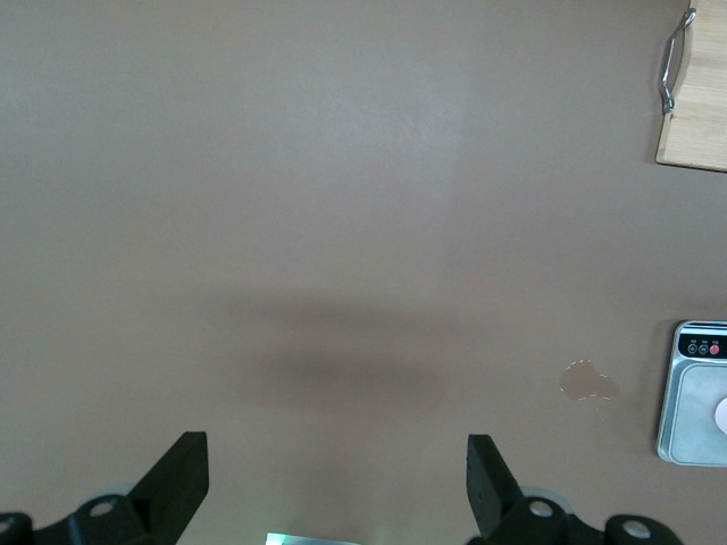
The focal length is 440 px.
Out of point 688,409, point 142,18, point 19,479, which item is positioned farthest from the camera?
point 19,479

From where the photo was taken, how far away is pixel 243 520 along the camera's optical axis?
2.138ft

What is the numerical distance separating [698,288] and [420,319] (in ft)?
1.222

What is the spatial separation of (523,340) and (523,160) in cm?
23.8

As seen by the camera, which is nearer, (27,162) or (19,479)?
(27,162)

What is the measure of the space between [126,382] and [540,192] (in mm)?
618

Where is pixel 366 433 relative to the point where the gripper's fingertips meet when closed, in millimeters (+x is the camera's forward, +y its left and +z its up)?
(460, -9, -159)

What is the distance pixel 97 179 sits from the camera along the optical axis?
56.5 cm

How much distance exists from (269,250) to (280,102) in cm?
18.6

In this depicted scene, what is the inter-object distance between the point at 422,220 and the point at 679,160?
1.086 ft

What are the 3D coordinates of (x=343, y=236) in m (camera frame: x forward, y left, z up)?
(0.576, 0.031, 0.053)

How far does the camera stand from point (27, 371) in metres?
0.613

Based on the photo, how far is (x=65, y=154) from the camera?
56.0 cm

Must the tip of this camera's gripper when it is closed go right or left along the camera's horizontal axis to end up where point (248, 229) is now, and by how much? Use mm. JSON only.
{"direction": "left", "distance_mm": 145}

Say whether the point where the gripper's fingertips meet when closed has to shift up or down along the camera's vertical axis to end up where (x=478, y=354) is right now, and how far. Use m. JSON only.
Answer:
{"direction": "down", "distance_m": 0.044}

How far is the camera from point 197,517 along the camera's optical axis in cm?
65.2

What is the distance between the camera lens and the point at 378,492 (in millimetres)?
641

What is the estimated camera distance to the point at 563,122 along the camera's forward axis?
54.8cm

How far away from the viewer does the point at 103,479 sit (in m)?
0.642

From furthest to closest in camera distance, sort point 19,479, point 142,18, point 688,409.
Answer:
point 19,479, point 688,409, point 142,18

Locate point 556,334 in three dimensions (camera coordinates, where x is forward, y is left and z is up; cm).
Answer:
(59.7, -25.7, -7.8)

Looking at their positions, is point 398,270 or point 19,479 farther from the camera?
point 19,479

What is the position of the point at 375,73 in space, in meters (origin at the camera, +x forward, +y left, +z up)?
(0.539, -0.010, 0.251)

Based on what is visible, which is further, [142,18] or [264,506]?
[264,506]

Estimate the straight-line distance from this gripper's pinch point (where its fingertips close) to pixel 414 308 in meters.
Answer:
0.435

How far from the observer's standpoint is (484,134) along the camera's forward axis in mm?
551

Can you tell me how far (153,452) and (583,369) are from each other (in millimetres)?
621
